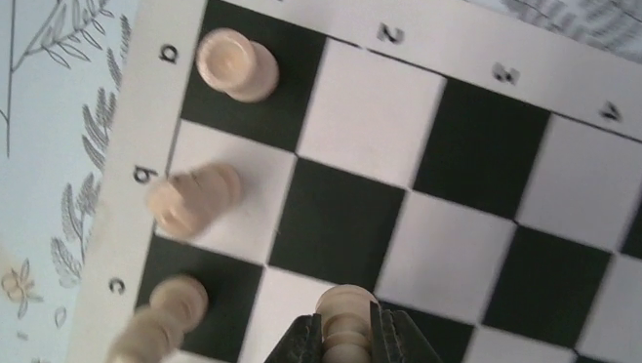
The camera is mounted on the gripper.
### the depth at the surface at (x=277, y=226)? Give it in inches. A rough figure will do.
Somewhere near 5 inches.

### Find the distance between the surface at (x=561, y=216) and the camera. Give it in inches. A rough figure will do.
About 5 inches from the camera.

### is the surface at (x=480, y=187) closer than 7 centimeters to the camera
nope

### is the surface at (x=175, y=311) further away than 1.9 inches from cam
yep

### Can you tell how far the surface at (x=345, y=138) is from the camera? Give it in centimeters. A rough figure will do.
The depth is 13 centimeters.

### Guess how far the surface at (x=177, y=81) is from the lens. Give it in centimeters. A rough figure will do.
It's 13 centimeters away.

